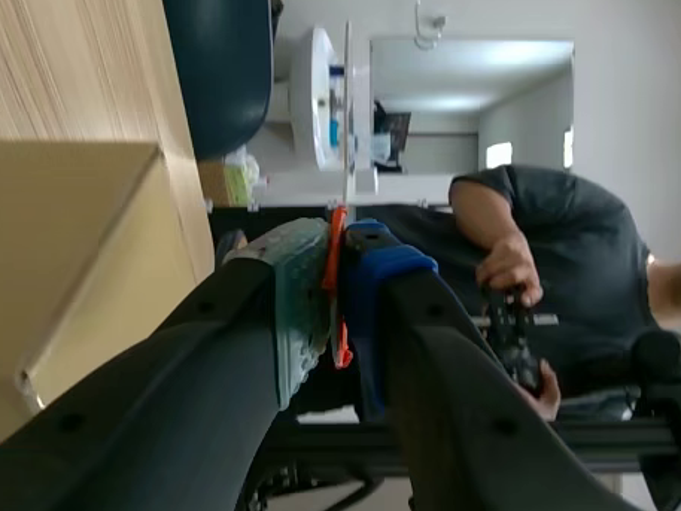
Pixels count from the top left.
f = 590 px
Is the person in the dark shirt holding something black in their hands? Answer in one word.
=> Yes
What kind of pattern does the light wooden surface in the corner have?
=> Streaky wood grain lines
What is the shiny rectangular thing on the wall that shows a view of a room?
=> It looks like a mirror.
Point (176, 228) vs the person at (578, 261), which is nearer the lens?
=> point (176, 228)
